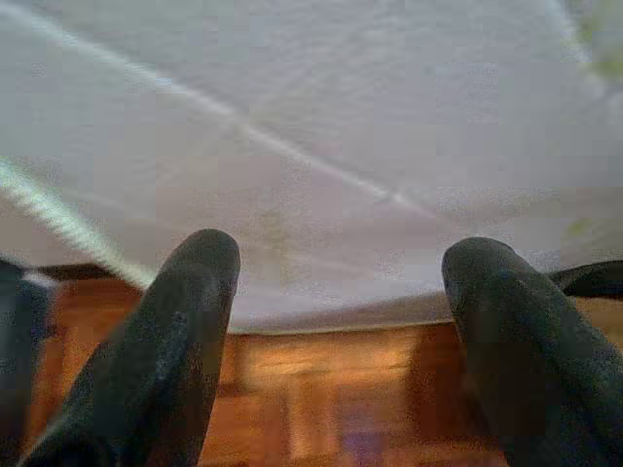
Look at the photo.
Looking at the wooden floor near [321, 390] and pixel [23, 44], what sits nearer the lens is pixel [23, 44].
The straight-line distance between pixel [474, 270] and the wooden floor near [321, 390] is 66.8 cm.
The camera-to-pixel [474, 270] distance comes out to 9.9 cm.
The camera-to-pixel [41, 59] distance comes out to 16.7 cm.
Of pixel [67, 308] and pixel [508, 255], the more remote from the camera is pixel [67, 308].
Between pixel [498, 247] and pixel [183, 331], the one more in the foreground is pixel [183, 331].
